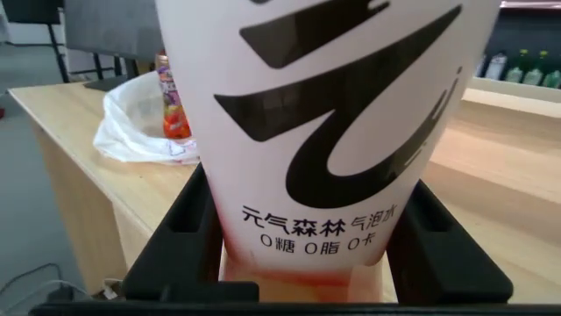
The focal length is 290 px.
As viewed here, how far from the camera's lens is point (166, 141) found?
54.5 cm

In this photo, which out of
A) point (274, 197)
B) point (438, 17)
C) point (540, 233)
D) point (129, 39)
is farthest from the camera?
point (129, 39)

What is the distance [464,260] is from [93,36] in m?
1.238

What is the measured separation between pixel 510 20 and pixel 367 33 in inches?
82.13

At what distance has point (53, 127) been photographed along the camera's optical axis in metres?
0.701

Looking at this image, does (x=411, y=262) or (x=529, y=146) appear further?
(x=529, y=146)

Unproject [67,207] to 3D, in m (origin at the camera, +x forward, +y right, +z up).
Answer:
(1.112, -0.828, -0.191)

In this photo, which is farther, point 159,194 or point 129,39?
point 129,39

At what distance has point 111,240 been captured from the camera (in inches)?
50.27

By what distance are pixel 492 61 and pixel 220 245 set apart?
77.65 inches

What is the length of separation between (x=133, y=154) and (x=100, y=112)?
384 mm

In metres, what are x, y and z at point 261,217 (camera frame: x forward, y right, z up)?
(0.073, -0.005, -0.015)

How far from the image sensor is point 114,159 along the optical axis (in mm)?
557

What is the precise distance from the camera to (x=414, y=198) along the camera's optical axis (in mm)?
92

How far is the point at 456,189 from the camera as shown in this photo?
49.3cm

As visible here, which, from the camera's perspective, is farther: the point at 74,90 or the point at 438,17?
the point at 74,90

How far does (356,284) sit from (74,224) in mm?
1379

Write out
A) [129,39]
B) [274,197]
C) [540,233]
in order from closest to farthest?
[274,197]
[540,233]
[129,39]

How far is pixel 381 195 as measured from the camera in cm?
6.9

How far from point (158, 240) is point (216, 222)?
1.8 centimetres

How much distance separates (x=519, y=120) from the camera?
45.7 centimetres

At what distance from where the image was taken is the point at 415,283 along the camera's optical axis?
77 millimetres

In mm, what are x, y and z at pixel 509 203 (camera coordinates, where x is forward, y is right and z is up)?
(460, 373, -72)
